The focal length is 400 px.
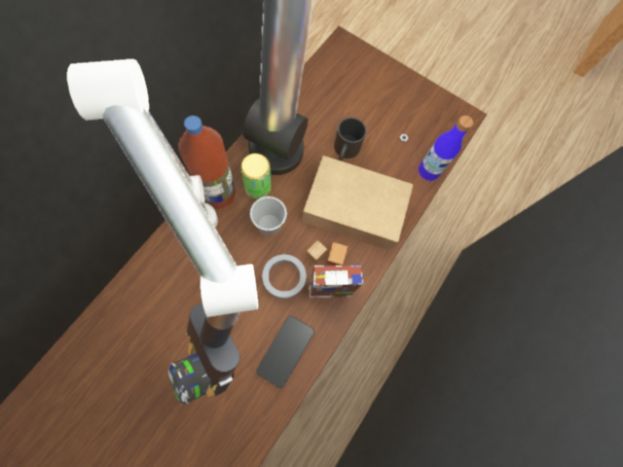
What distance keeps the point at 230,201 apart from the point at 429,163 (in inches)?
20.13

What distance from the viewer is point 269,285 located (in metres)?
0.94

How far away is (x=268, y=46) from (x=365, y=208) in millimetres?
418

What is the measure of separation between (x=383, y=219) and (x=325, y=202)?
5.58 inches

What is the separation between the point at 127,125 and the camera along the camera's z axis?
1.433 ft

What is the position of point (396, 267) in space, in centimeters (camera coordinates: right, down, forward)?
(39.1, 15.4, 185.5)

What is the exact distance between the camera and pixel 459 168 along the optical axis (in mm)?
2042

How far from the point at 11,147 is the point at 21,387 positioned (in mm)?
503

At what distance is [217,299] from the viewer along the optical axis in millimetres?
490

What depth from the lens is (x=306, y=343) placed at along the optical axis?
919 mm

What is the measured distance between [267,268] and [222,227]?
0.16m

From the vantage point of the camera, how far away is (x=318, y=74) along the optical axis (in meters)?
1.17

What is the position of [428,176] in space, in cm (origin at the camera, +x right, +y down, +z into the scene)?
(30.9, -15.0, 106.4)

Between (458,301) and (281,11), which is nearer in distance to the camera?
(281,11)

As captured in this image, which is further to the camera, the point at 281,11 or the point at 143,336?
the point at 143,336

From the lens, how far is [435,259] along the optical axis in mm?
1880

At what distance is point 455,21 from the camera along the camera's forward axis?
92.44 inches

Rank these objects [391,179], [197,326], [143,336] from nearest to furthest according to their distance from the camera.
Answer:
[197,326] → [143,336] → [391,179]

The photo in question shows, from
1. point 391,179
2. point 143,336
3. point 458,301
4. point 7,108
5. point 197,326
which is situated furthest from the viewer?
point 458,301

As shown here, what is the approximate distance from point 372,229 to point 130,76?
2.103 feet

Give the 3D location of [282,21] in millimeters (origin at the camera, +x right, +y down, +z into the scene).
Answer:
(-48, -355, 679)

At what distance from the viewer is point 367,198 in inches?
38.27
